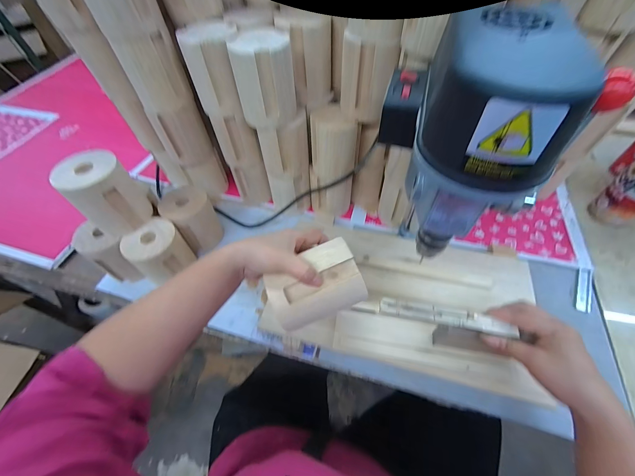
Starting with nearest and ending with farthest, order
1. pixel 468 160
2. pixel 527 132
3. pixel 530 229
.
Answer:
pixel 527 132 < pixel 468 160 < pixel 530 229

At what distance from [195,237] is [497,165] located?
44.3 cm

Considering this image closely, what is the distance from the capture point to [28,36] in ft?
5.451

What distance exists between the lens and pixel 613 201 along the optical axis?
48.0cm

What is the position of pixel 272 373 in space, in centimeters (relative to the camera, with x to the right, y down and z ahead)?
(-8.1, 24.2, 49.0)

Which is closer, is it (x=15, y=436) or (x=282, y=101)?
(x=15, y=436)

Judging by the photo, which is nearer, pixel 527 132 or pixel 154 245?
pixel 527 132

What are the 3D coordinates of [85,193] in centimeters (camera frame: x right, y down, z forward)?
(-30.0, -5.8, 35.4)

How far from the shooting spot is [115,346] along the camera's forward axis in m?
0.244

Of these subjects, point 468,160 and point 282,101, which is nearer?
point 468,160

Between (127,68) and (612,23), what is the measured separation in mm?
620

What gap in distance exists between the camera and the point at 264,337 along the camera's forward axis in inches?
16.49

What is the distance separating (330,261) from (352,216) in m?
0.274

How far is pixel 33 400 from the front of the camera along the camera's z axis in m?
0.205

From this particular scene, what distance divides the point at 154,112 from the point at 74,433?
16.95 inches

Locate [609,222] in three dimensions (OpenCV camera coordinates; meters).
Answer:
(0.528, -0.028, 0.494)

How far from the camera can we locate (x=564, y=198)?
554 millimetres

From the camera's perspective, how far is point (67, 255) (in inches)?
20.26

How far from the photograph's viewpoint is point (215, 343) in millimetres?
1028

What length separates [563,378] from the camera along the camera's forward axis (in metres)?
0.254

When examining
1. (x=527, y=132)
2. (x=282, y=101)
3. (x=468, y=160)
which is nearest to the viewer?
(x=527, y=132)

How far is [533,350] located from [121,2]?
609 mm

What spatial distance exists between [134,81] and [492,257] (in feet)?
2.043
